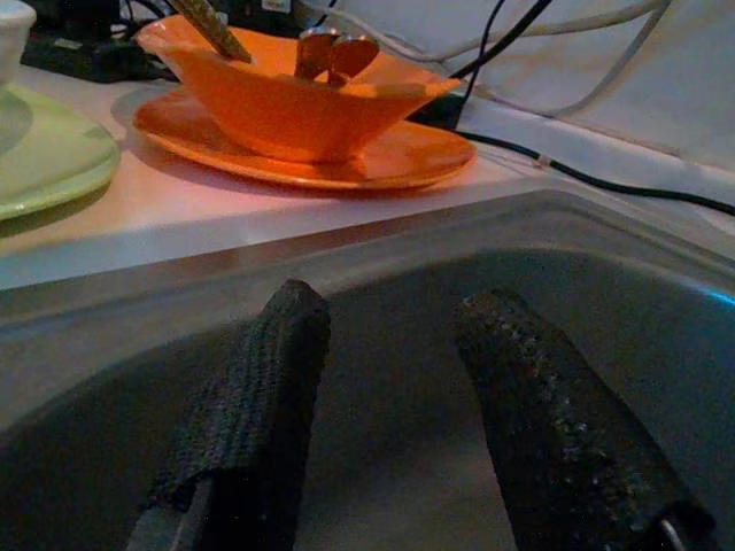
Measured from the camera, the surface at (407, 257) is 21.3 cm away.
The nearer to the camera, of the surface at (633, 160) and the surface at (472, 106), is the surface at (633, 160).
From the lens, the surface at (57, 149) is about 22.0 cm away.
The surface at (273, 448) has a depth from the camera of 6.2 cm.
